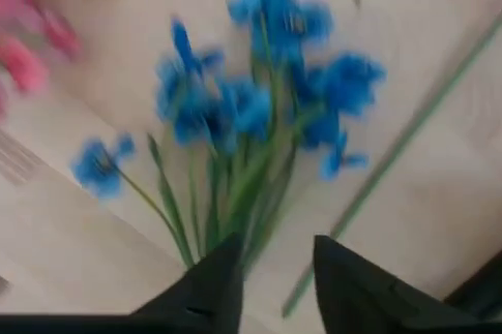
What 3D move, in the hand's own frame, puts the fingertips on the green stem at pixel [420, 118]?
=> right by 3.9 inches / up by 0.9 inches / forward by 4.7 inches
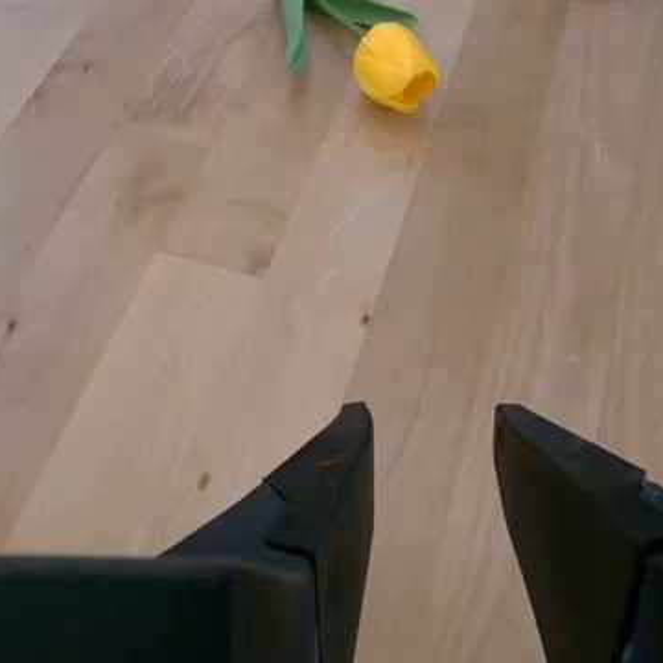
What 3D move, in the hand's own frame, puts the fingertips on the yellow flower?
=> left by 0.1 inches / up by 3.0 inches / forward by 7.0 inches
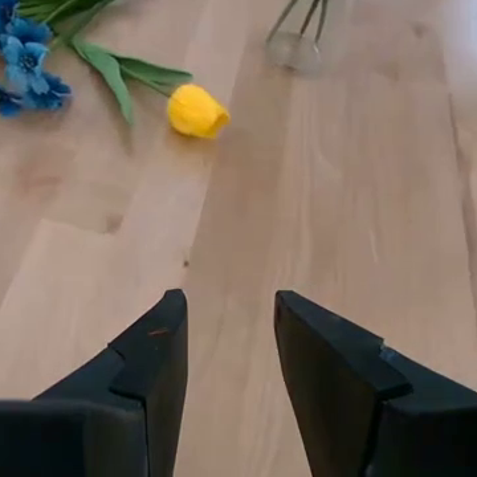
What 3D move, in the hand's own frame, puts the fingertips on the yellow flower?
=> left by 0.3 inches / up by 1.4 inches / forward by 8.1 inches
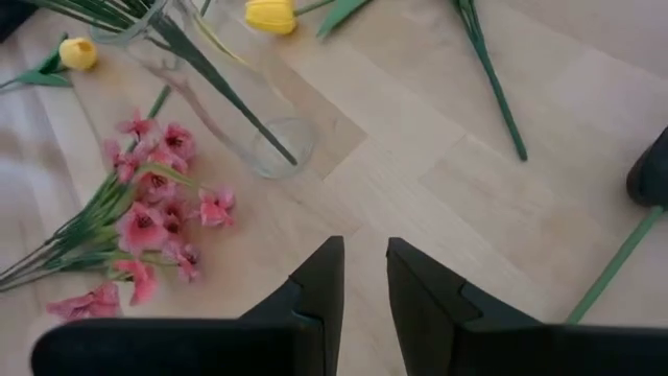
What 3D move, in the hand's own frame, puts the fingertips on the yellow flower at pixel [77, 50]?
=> left by 11.9 inches / up by 2.8 inches / forward by 12.2 inches
